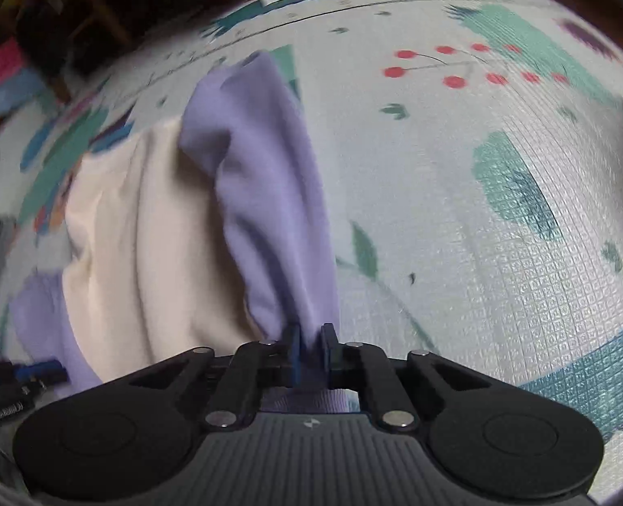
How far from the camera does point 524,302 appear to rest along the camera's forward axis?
0.458 feet

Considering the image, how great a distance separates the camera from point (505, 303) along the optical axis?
14.3cm

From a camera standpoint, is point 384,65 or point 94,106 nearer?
point 384,65

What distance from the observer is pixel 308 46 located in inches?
12.96

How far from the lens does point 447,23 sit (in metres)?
0.29

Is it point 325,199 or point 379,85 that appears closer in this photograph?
point 325,199

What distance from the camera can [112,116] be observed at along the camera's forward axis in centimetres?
43.0

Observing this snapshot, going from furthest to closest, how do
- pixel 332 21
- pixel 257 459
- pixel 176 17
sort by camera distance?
pixel 176 17 → pixel 332 21 → pixel 257 459

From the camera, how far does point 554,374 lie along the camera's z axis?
0.12 m

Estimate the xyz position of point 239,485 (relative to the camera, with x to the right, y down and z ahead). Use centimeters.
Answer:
(-1.2, 3.8, 3.7)

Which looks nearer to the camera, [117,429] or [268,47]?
[117,429]

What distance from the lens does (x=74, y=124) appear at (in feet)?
1.76

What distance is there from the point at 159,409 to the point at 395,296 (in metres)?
0.14

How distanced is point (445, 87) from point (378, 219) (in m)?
0.16

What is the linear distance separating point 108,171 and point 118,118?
0.26m

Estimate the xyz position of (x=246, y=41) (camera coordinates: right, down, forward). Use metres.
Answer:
(-0.104, -0.346, 0.397)

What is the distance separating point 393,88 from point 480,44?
0.16 m

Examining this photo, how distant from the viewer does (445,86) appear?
233 mm

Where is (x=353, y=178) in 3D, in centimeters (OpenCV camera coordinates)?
(3.0, -5.3, 20.8)

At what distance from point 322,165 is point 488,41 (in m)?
0.30

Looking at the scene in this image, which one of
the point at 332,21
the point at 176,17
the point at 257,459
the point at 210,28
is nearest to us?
the point at 257,459

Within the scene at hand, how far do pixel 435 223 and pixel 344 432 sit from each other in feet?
0.50

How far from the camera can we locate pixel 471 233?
6.59 inches
